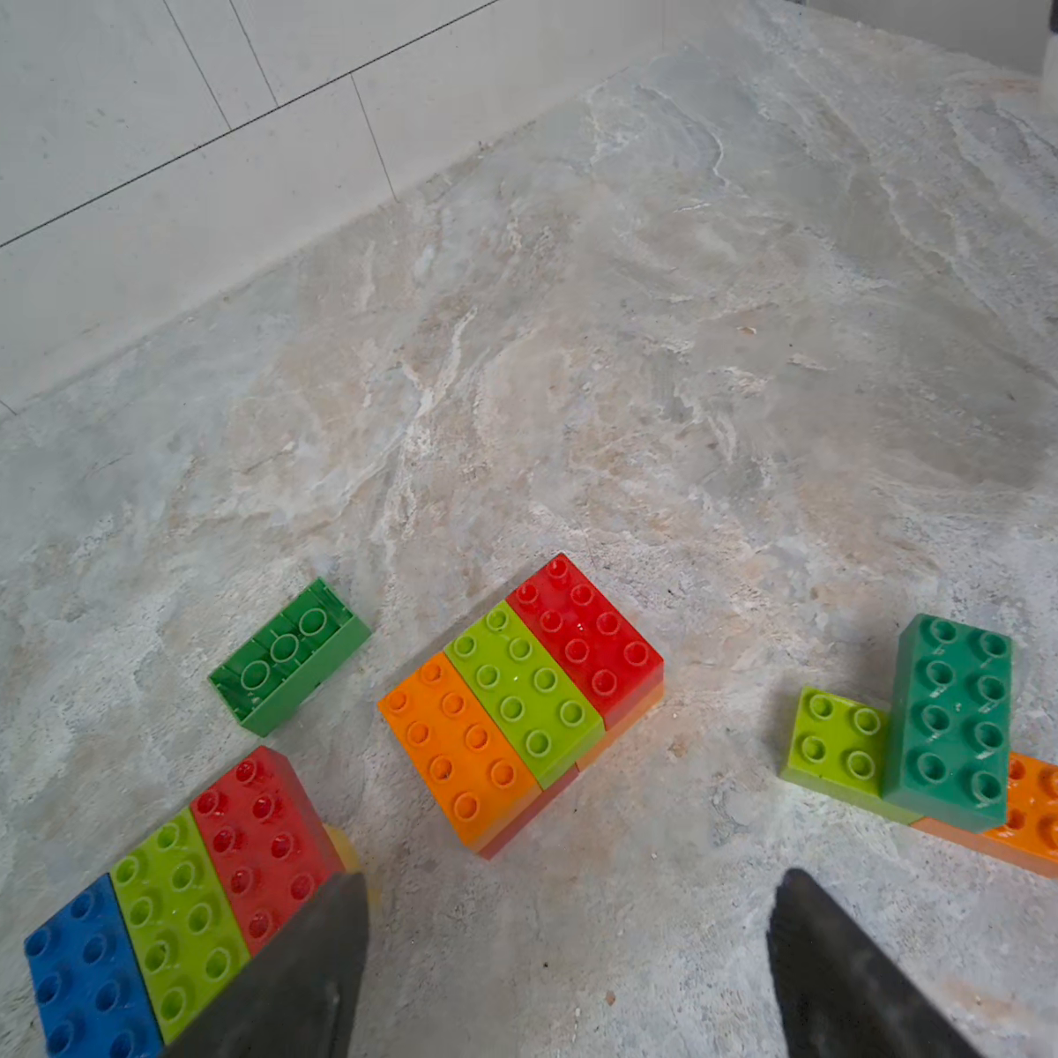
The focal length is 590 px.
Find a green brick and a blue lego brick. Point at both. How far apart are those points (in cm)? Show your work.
Green brick: at (532, 699), depth ≈ 22.0 cm
Blue lego brick: at (91, 989), depth ≈ 19.2 cm
Gap across the image ≈ 16.4 cm
Depth gap = 22.0 − 19.2 = 2.8 cm
Straight-line distance = √(gap across the image² + depth gap²) = √(16.4² + 2.8²) = 16.6 cm
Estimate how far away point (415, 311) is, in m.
0.401
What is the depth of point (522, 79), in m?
0.509
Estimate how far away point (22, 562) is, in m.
0.338
